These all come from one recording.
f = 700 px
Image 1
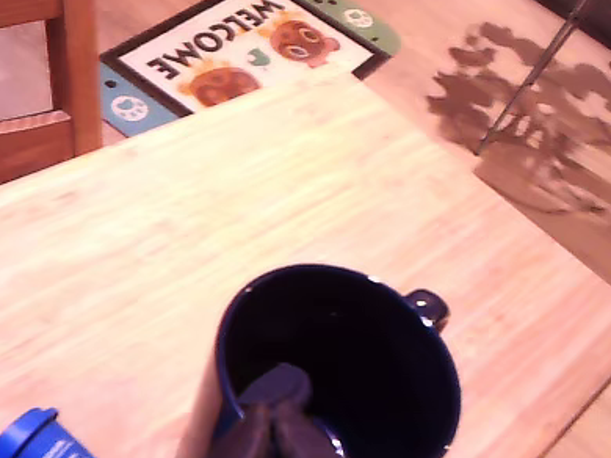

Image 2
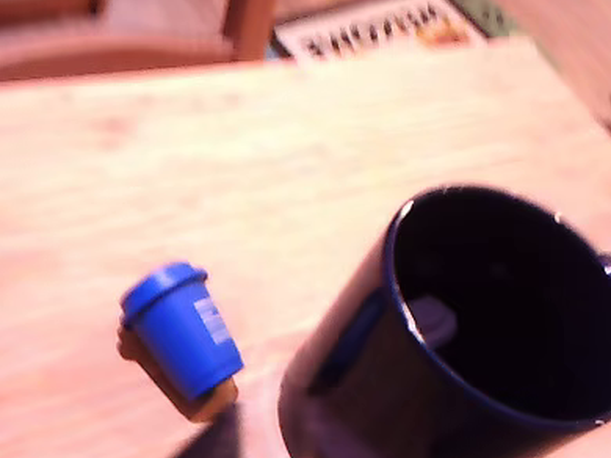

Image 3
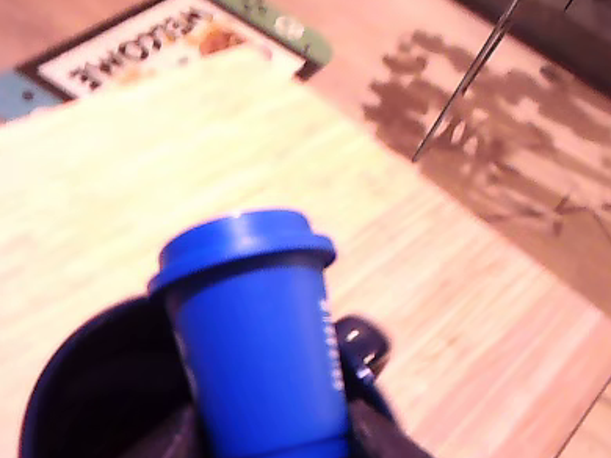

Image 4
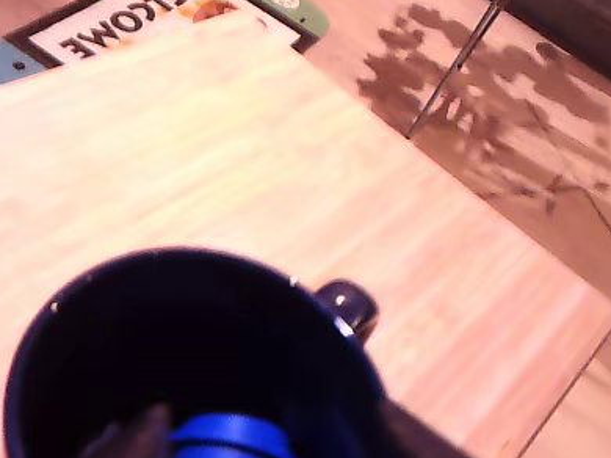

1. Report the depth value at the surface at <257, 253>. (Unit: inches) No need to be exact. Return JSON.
{"estimate_in": 12}
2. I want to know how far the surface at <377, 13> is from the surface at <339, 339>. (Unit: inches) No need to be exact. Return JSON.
{"estimate_in": 77}
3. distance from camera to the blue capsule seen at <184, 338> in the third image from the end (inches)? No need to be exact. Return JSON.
{"estimate_in": 9}
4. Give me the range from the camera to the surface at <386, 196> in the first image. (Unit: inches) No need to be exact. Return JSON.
{"estimate_in": 17}
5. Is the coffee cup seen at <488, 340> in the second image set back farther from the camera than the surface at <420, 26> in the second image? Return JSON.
{"estimate": false}
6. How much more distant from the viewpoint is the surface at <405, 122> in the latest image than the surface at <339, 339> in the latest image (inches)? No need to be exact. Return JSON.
{"estimate_in": 61}
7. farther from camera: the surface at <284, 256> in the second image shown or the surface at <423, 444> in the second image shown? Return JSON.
{"estimate": "surface at <284, 256> in the second image shown"}
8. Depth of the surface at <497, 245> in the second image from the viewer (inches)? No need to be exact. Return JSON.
{"estimate_in": 10}
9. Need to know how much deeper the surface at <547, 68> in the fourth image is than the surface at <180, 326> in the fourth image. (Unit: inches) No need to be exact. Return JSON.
{"estimate_in": 77}
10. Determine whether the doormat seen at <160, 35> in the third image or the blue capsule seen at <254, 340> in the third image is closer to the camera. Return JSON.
{"estimate": "blue capsule"}
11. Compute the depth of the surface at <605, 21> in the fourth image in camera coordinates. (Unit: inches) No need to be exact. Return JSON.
{"estimate_in": 85}
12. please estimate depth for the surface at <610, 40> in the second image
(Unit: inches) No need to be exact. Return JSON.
{"estimate_in": 83}
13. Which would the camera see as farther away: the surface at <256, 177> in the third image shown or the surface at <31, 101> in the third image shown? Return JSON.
{"estimate": "surface at <31, 101> in the third image shown"}
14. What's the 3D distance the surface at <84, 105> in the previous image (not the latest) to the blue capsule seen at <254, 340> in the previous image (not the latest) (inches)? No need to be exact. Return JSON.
{"estimate_in": 10}
